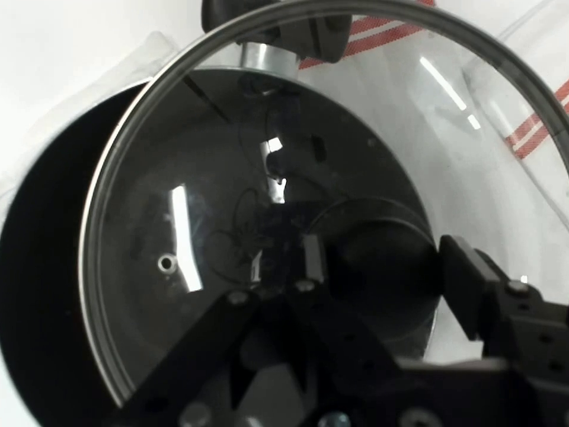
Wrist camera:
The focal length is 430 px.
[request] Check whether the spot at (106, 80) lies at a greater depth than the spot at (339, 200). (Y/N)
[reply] Y
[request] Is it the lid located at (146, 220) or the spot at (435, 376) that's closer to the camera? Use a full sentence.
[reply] Of the lid located at (146, 220) and the spot at (435, 376), the one in front from the camera's view is the spot at (435, 376).
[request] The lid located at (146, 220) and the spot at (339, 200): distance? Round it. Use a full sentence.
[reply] The direct distance between the lid located at (146, 220) and the spot at (339, 200) works out to 9 centimeters.
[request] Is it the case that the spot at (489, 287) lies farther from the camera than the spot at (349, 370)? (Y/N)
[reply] Y
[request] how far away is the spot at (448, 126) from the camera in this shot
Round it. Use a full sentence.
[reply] The z-distance from the camera to the spot at (448, 126) is 36 centimeters.
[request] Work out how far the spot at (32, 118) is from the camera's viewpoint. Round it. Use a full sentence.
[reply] The spot at (32, 118) appears at a camera distance of 32 centimeters.
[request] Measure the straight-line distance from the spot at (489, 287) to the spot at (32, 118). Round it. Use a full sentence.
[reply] In the real scene, the spot at (489, 287) and the spot at (32, 118) are separated by 32 centimeters, point to point.
